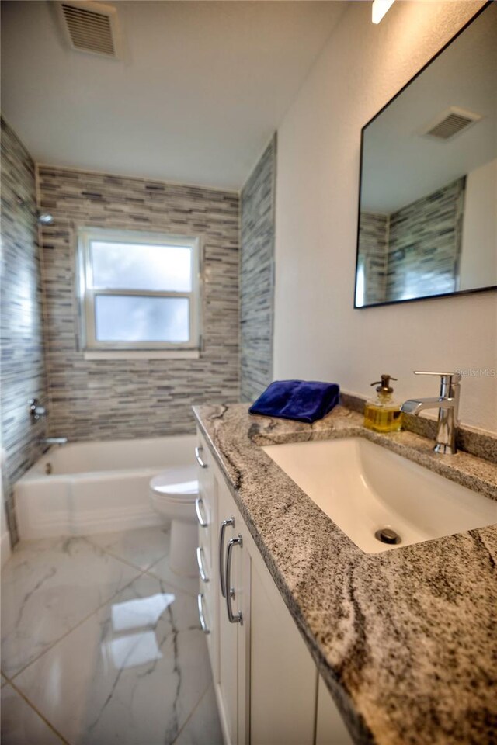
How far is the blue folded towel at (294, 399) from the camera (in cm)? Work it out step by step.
Edge pixels: (258, 397), (337, 405)
True size ≈ 27.1 cm
Size in the image = √((337 - 258)² + (405 - 397)²) = 79 px
Focal length ≈ 310 px
Distance = focal length × true size / size in the image = 310 × 27.1 / 79 = 106.3 cm
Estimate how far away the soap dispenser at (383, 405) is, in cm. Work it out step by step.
Edge pixels: (383, 374), (383, 433)
True size ≈ 16.7 cm
Size in the image = 433 - 374 = 59 px
Distance = focal length × true size / size in the image = 310 × 16.7 / 59 = 87.7 cm
